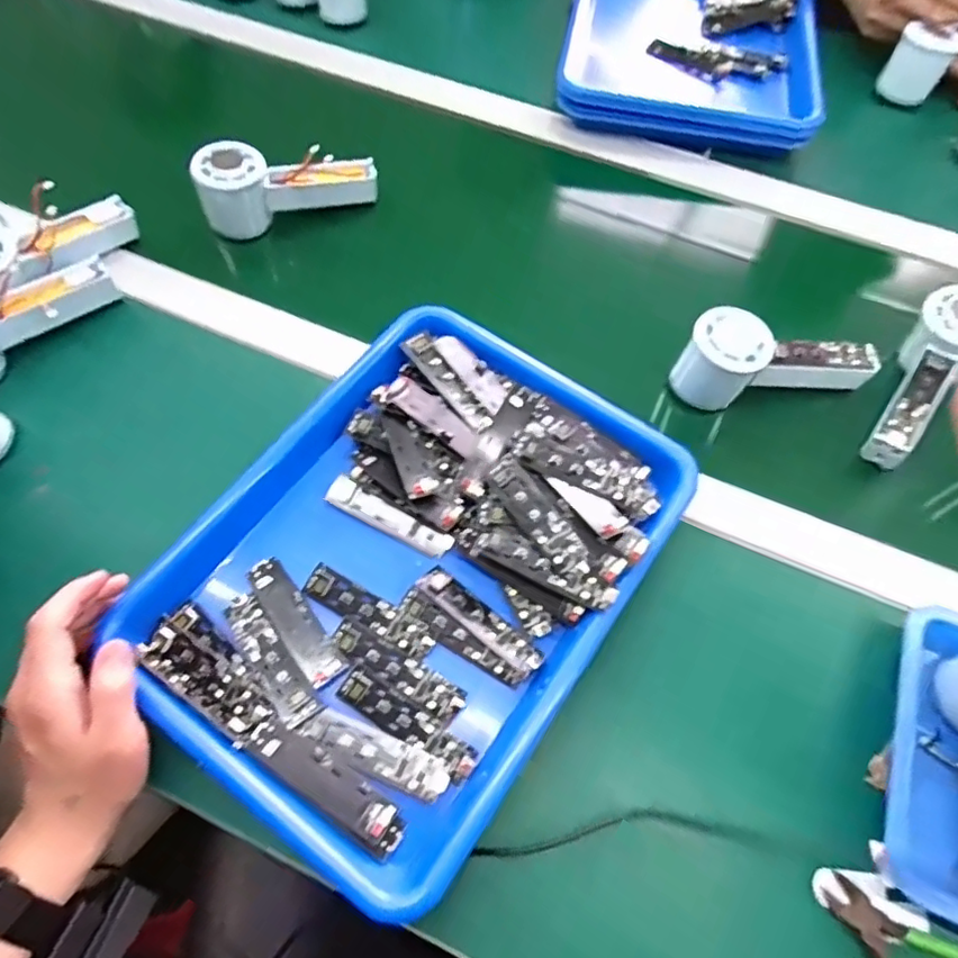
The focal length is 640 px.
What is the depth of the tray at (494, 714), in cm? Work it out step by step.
Edges: (534, 357), (248, 813)
Actual span: about 35.2 cm
Span in the image = sqrt((534 - 248)^2 + (813 - 357)^2) = 538 px
Distance = focal length * actual span / span in the image = 640 * 35.2 / 538 = 41.9 cm
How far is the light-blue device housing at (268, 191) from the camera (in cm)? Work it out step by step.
Edges: (193, 187), (377, 187)
Actual span: about 16.4 cm
Span in the image = 377 - 193 = 184 px
Distance = focal length * actual span / span in the image = 640 * 16.4 / 184 = 57.0 cm
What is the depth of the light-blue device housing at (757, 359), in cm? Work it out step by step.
Edges: (691, 329), (872, 377)
Actual span: about 14.5 cm
Span in the image = sqrt((872 - 691)^2 + (377 - 329)^2) = 187 px
Distance = focal length * actual span / span in the image = 640 * 14.5 / 187 = 49.6 cm
